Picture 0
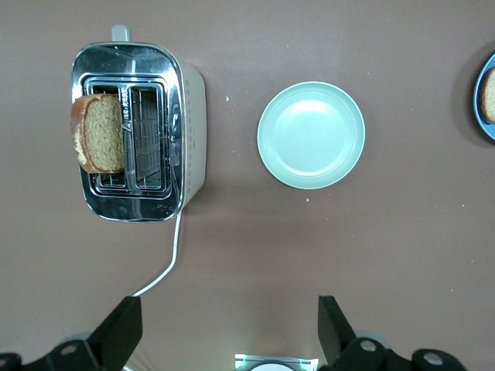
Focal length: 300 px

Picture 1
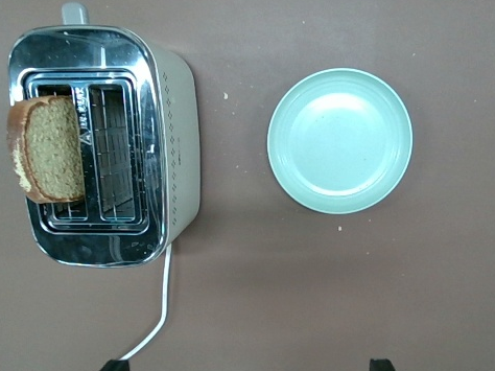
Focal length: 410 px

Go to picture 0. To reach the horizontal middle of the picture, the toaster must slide right.
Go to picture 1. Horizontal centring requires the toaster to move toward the right.
